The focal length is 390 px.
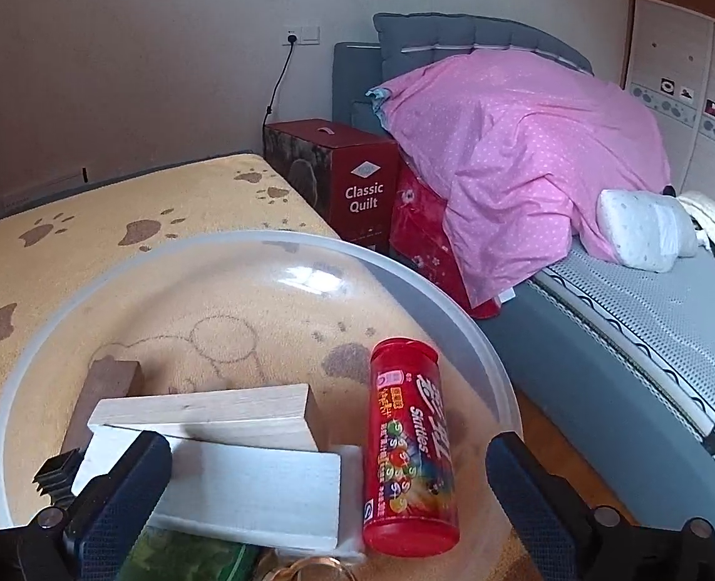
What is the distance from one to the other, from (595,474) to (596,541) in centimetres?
108.2

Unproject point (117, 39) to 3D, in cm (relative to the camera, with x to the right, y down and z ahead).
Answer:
(-84.9, -95.7, 99.5)

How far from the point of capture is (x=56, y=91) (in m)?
0.96

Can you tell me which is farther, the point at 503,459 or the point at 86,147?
the point at 86,147

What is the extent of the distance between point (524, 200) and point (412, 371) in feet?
2.97

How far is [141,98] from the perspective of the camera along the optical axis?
1.18 m

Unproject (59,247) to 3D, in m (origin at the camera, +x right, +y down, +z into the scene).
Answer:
(-0.252, -0.043, 0.257)

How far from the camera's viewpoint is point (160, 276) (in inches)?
8.08

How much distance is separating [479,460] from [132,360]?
0.18 meters

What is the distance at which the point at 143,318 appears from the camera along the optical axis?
20.3 cm

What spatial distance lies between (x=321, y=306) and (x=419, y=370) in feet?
0.29

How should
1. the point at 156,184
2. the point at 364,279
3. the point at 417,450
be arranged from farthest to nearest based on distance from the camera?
the point at 156,184
the point at 364,279
the point at 417,450

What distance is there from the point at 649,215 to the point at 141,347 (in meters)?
1.28

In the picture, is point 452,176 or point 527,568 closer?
point 527,568

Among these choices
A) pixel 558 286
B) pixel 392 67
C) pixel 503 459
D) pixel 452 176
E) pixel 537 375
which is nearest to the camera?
pixel 503 459

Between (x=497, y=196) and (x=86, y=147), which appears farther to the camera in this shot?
(x=86, y=147)

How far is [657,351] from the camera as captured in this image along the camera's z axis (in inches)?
27.50

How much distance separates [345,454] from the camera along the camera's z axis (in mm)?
131

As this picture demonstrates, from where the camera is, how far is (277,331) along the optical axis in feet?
0.68

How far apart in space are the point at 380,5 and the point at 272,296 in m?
1.76

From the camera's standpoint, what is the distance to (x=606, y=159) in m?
0.97

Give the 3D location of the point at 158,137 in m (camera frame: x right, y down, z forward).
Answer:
(-0.765, -0.619, 1.291)

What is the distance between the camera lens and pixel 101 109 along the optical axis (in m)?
1.11
